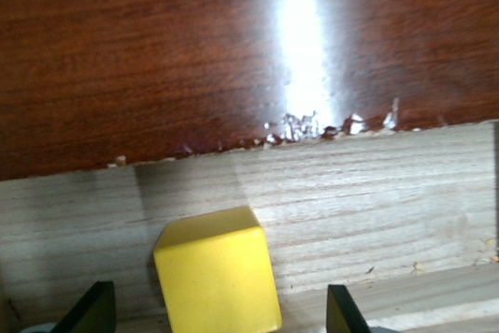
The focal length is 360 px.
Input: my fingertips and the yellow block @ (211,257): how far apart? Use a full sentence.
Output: The Euclidean distance from the gripper fingertips to the yellow block @ (211,257) is 1.7 centimeters.
